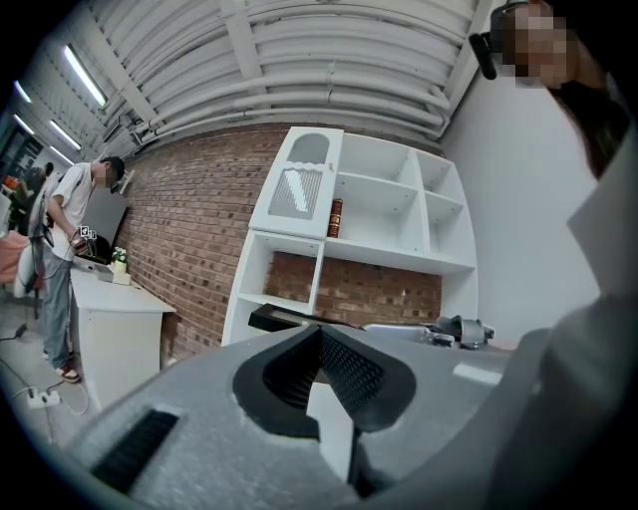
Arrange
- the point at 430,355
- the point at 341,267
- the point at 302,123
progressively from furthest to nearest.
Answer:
the point at 302,123 → the point at 341,267 → the point at 430,355

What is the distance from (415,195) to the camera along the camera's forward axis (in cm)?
60.2

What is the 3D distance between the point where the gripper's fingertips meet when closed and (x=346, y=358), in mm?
35

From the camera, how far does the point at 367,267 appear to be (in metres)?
0.794

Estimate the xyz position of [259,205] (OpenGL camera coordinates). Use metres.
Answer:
(-0.232, 0.187, -0.553)

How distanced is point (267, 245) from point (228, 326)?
37.2cm

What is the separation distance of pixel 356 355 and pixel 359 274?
74.5 cm

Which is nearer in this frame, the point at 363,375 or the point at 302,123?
the point at 363,375

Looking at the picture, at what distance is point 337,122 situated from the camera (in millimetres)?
1160

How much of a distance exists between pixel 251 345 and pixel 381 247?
1.679ft

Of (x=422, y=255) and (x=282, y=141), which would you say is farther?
(x=282, y=141)

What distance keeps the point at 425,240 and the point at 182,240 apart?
1452 millimetres

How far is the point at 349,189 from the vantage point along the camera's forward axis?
68.6cm

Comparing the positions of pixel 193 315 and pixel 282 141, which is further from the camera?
pixel 282 141

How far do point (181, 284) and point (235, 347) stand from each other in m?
1.144

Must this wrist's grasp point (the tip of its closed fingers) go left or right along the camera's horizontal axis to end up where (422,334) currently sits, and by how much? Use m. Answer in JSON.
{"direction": "right", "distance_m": 0.100}

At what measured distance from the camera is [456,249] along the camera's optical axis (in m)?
0.604

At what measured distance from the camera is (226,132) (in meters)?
1.199

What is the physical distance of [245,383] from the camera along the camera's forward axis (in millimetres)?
43

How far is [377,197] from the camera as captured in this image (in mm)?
696

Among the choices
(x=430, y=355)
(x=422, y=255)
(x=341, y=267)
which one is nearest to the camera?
(x=430, y=355)

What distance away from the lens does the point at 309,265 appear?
805 mm

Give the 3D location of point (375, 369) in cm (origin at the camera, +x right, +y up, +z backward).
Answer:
(2.6, -5.4, -5.7)

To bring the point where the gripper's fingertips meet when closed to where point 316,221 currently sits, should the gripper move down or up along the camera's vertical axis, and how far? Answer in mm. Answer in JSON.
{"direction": "up", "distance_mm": 165}

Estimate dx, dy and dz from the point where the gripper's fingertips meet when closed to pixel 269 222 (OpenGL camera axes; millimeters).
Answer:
(-189, 166, -421)

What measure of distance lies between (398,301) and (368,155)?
846mm

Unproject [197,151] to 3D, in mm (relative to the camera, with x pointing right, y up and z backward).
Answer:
(-1273, 1068, -1145)
